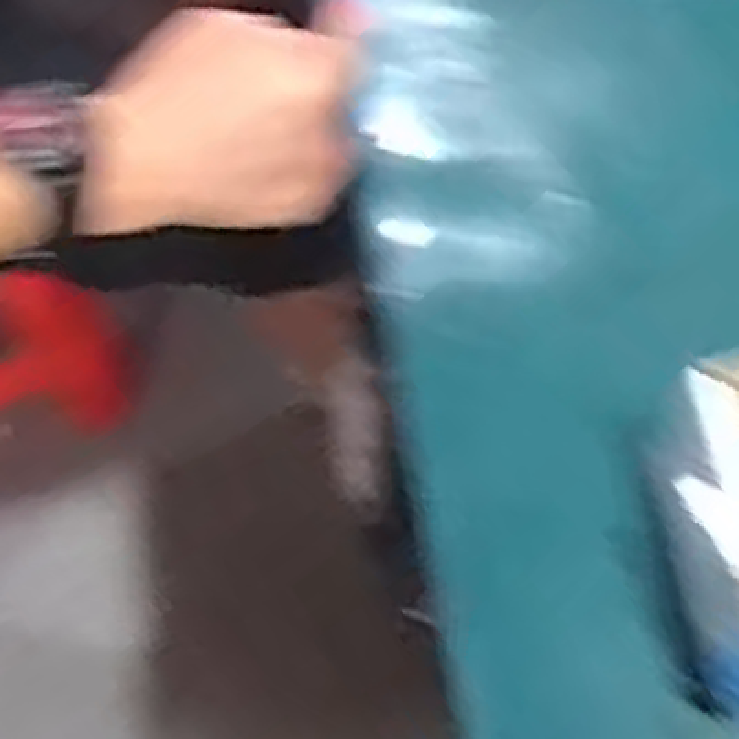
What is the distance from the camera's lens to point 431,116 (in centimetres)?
55.0

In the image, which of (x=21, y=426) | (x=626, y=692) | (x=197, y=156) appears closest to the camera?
(x=626, y=692)

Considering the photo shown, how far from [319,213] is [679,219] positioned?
0.161m

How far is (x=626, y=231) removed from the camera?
0.557 metres

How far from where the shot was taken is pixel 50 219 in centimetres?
49.3

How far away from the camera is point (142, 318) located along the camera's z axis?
1.287m

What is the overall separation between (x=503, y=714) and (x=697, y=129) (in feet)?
0.911

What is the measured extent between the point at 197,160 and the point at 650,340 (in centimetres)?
20.2

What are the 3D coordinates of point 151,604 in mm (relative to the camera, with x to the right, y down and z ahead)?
(-189, 202, 1162)

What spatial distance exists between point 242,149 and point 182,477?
0.679 meters

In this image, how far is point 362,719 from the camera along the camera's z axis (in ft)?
3.529

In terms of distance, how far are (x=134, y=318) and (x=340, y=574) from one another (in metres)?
0.357

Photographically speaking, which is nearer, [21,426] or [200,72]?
[200,72]

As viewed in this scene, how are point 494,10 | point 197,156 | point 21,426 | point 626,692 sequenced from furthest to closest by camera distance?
1. point 21,426
2. point 494,10
3. point 197,156
4. point 626,692

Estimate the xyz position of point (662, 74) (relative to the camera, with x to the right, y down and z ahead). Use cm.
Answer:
(13.8, -13.9, 58.3)

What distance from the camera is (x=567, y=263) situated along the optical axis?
0.545 m

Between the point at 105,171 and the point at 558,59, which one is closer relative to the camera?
the point at 105,171

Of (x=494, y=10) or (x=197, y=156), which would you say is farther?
(x=494, y=10)

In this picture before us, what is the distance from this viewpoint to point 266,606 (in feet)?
3.686

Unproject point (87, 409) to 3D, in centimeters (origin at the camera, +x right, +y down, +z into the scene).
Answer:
(-28.2, 3.8, 131.1)

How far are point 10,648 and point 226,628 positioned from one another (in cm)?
20.2

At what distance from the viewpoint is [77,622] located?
1.177m

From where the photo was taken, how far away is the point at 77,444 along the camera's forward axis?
4.302 feet
